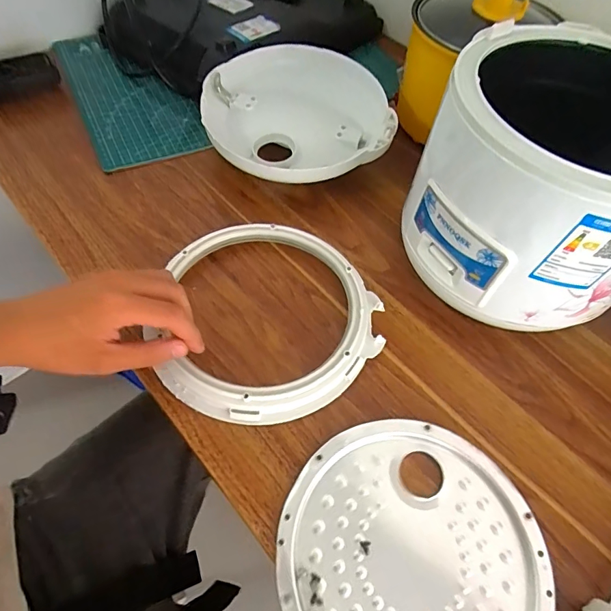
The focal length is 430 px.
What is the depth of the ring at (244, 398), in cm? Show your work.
Endpoints: (154, 369), (362, 367)
True size ≈ 18.4 cm
Apparent size = sqrt((362 - 154)^2 + (369 - 367)^2) = 208 px
Distance from the camera = focal length * true size / apparent size = 430 * 18.4 / 208 = 38.0 cm
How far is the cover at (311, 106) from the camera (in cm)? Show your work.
Endpoints: (199, 113), (396, 113)
True size ≈ 22.4 cm
Apparent size = 396 - 199 = 197 px
Distance from the camera = focal length * true size / apparent size = 430 * 22.4 / 197 = 48.9 cm
